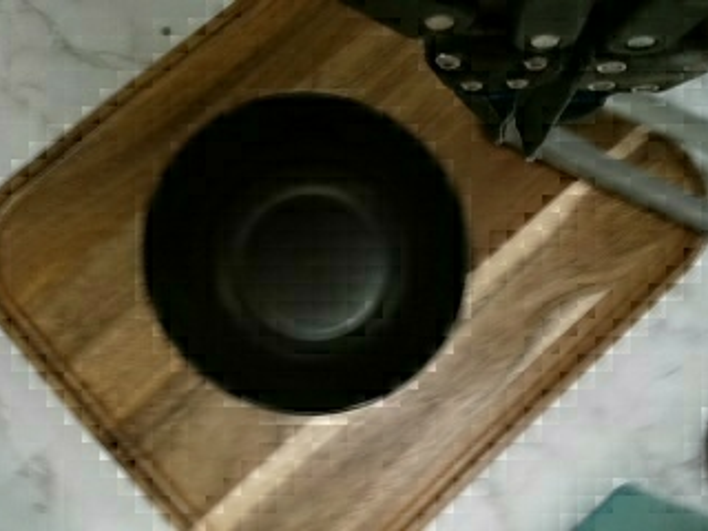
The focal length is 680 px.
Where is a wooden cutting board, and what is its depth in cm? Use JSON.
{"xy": [242, 467], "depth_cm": 39.6}
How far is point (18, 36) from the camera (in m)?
0.439
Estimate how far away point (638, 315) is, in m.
0.429
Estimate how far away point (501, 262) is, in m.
0.428
